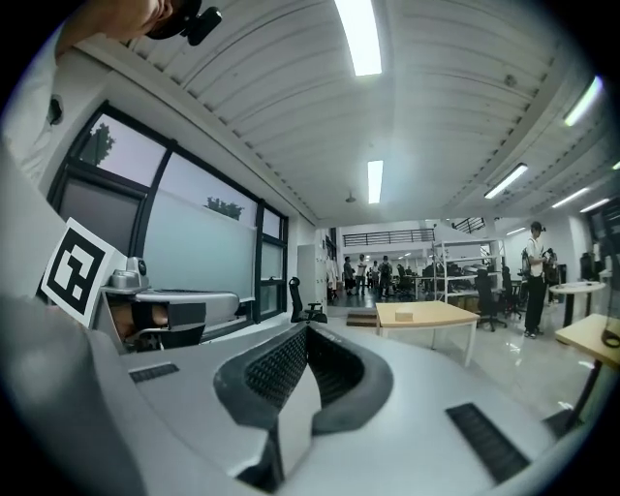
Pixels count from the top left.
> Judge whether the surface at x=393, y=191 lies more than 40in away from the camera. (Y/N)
Y
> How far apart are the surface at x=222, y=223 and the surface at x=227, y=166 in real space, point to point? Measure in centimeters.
76.8cm
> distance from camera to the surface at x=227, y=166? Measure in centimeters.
160.9cm
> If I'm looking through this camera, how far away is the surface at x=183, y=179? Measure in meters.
1.277m
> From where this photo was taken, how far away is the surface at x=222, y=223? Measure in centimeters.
182.7cm
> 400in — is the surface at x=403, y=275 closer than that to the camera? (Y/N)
Y
